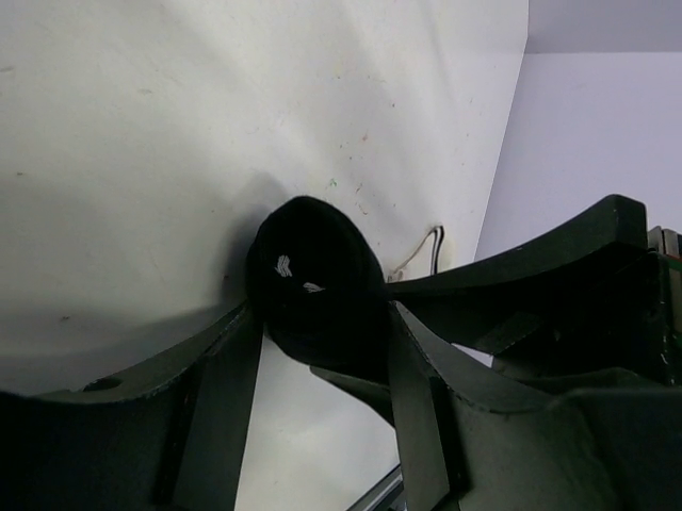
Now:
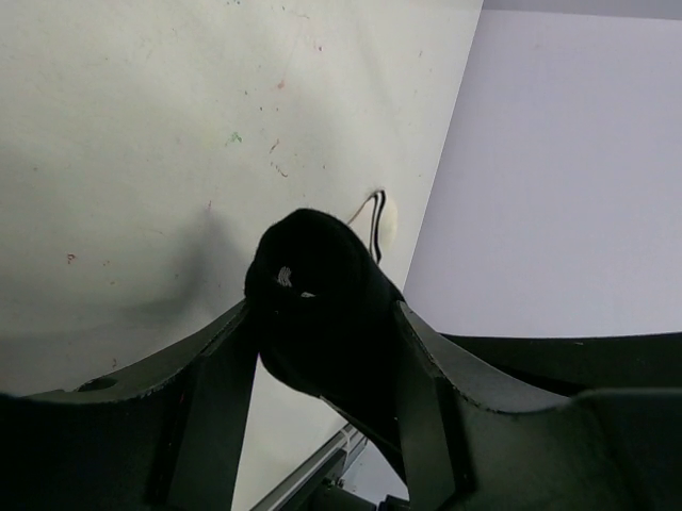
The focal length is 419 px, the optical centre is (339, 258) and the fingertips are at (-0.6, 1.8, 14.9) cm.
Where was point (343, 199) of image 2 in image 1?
[408, 234]
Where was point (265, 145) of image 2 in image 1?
[353, 187]
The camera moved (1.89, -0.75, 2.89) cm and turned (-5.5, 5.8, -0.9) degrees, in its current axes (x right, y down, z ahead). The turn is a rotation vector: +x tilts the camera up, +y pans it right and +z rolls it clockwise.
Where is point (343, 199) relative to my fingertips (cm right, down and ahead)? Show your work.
Same point in image 1: (408, 234)
Lens distortion: small
Without the rotation = (408, 234) rotated by (5.5, -5.8, 0.9) degrees = (366, 195)
Disparity in x = 366 − 343 = 23 px
Pixels from centre = 366 − 339 = 27 px
Depth = (focal length × move right − pixels from centre × move ahead) ÷ disparity = (419 × 1.89 − 27 × 2.89) ÷ 23 = (791.91 − 78.03) ÷ 23 = 713.88 ÷ 23 = 31.0 cm
Right of the camera = (x − centre x) × depth ÷ focal length = (343 − 339) × 31.0 ÷ 419 = 0.3 cm
Down from the camera = (y − centre y) × depth ÷ focal length = (199 − 258) × 31.0 ÷ 419 = -4.4 cm
From the fingertips = (right, down, depth) − fingertips = (0.3, -4.4, 31.0) − (-0.6, 1.8, 14.9) = (0.9, -6.2, 16.1) cm
If I closed now, would that point be between the fingertips? no
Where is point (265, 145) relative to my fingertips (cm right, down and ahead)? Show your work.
Same point in image 1: (353, 187)
Lens distortion: small
Without the rotation = (353, 187) rotated by (5.5, -5.8, 0.9) degrees = (312, 145)
Disparity in x = 312 − 265 = 47 px
Pixels from centre = 312 − 339 = -27 px
Depth = (focal length × move right − pixels from centre × move ahead) ÷ disparity = (419 × 1.89 − (-27) × 2.89) ÷ 47 = (791.91 − (-78.03)) ÷ 47 = 869.94 ÷ 47 = 18.5 cm
Right of the camera = (x − centre x) × depth ÷ focal length = (265 − 339) × 18.5 ÷ 419 = -3.3 cm
Down from the camera = (y − centre y) × depth ÷ focal length = (145 − 258) × 18.5 ÷ 419 = -5.0 cm
From the fingertips = (right, down, depth) − fingertips = (-3.3, -5.0, 18.5) − (-0.6, 1.8, 14.9) = (-2.7, -6.8, 3.6) cm
If I closed now, would that point be between the fingertips? no
